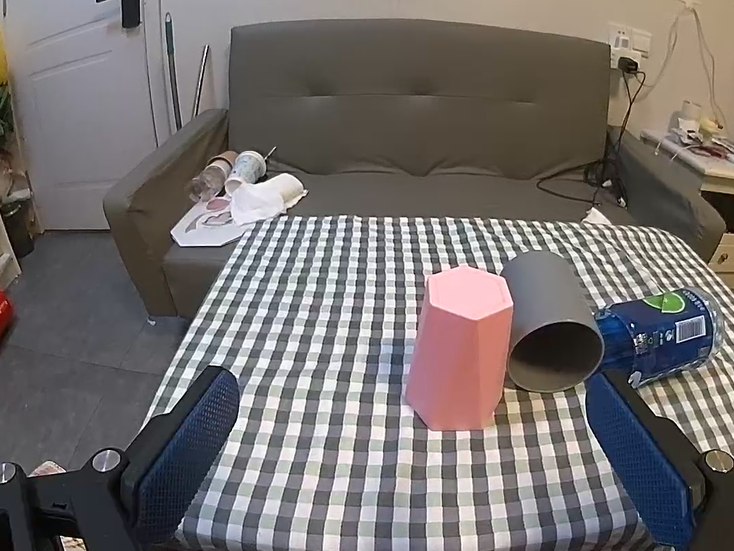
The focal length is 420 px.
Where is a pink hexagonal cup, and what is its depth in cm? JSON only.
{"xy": [459, 358], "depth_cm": 23.4}
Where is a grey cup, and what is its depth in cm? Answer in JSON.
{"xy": [555, 336], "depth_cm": 33.0}
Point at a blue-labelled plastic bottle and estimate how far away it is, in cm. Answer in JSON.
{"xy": [654, 336], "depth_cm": 25.9}
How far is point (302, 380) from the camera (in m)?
0.293
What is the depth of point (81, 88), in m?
1.151
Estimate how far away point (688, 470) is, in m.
0.063
